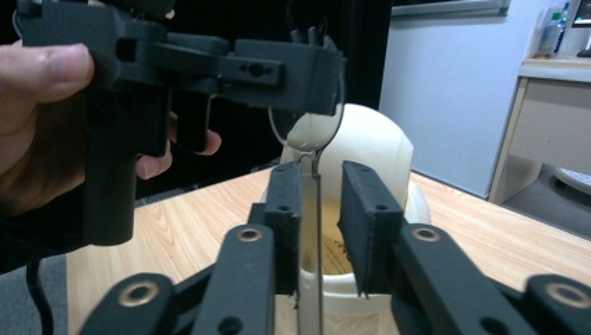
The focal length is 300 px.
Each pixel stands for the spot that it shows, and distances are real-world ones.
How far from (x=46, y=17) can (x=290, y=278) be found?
0.13 m

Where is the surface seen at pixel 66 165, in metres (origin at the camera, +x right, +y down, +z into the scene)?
(-0.132, -0.002, 0.173)

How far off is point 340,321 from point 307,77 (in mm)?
145

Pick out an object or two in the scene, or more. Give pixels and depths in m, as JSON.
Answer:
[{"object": "shiny metal spoon", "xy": [311, 131], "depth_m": 0.106}]

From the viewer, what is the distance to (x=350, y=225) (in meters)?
0.09

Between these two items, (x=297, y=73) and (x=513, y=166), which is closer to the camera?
(x=297, y=73)

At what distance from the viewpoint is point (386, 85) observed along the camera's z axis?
183.4cm

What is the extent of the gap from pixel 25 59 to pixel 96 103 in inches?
1.33

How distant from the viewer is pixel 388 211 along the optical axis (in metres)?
0.07

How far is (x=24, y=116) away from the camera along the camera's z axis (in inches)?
5.18

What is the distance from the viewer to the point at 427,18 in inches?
60.10

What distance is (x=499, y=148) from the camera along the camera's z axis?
1.41m

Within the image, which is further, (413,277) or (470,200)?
(470,200)

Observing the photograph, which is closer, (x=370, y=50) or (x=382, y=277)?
(x=382, y=277)

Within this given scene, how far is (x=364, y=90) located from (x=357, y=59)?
161 millimetres

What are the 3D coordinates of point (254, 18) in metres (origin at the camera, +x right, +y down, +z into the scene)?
(-0.185, -0.696, 1.403)

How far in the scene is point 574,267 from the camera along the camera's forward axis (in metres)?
0.37

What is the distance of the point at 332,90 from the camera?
4.07 inches
